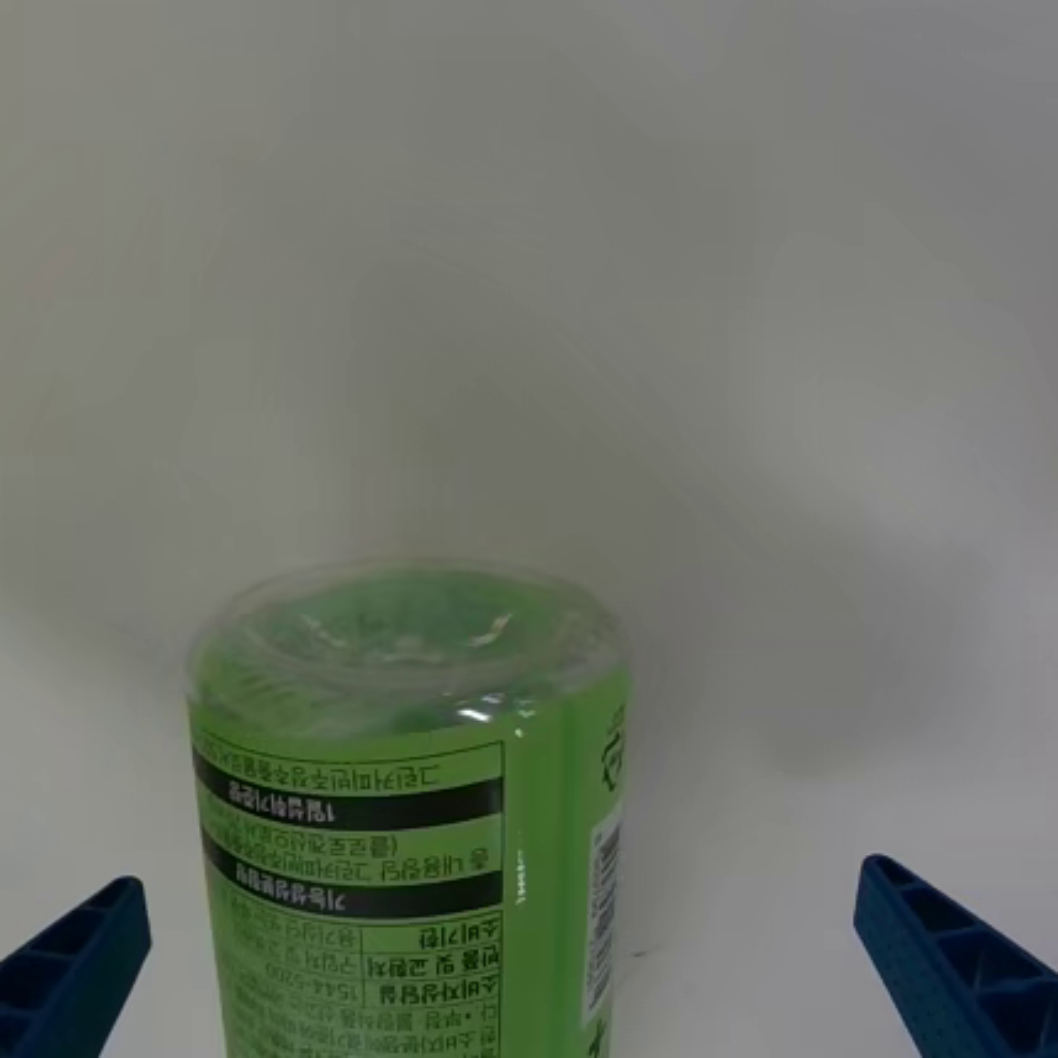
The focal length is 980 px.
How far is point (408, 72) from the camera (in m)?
0.147
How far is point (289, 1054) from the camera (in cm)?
13.1
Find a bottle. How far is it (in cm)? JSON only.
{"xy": [413, 987], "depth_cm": 12.2}
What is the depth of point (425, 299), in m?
0.157
